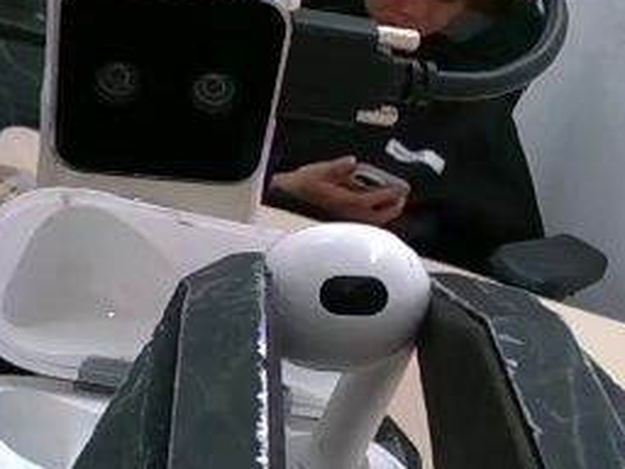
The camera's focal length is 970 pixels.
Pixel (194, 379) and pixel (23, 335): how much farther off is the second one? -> Around 6.6 centimeters.
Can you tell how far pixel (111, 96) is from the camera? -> Around 17.1 centimeters.
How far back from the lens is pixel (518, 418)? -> Around 7.0 centimeters.
